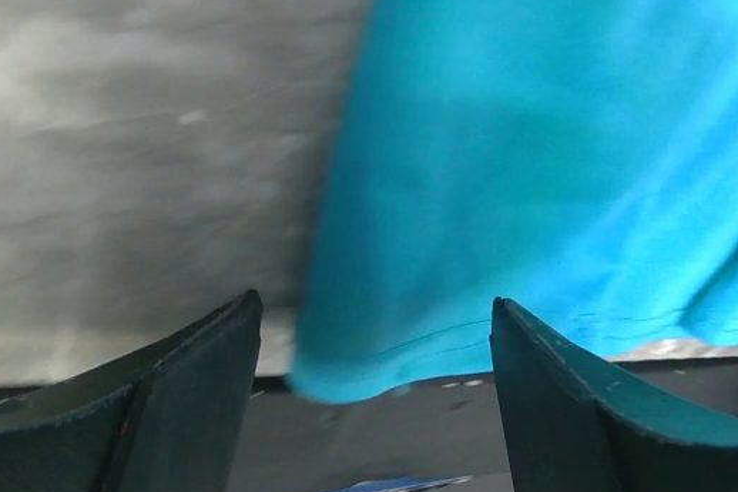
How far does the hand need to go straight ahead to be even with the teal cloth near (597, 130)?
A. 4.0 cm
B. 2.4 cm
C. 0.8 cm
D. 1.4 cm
A.
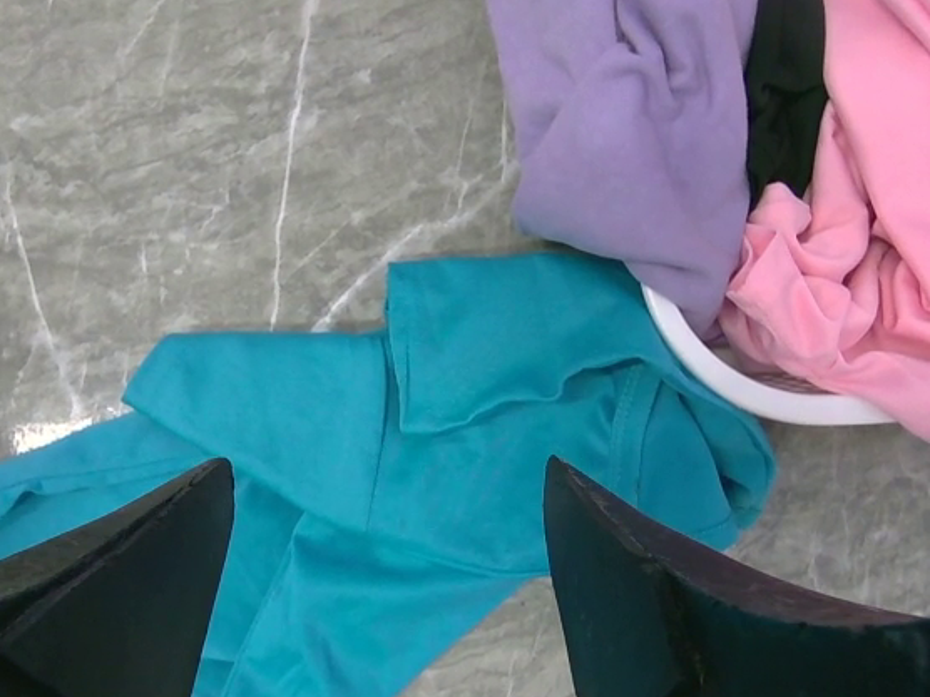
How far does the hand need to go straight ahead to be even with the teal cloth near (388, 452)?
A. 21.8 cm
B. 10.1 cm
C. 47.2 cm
B.
